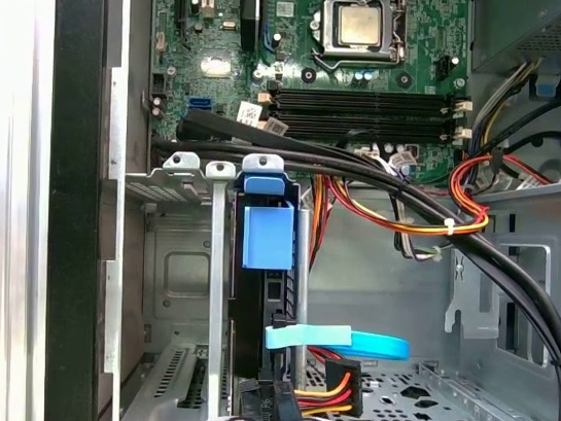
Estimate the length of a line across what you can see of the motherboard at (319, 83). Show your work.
Actual size ≈ 24.2 cm
Edge pixels: (152, 83), (465, 83)
Size in pixels = 465 − 152 = 313 px
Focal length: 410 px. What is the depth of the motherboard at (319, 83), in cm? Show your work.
Distance from the camera = focal length × actual size / size in pixels = 410 × 24.2 / 313 = 31.7 cm
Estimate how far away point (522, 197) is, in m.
0.25
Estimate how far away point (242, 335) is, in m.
0.18
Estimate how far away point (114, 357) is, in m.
0.16
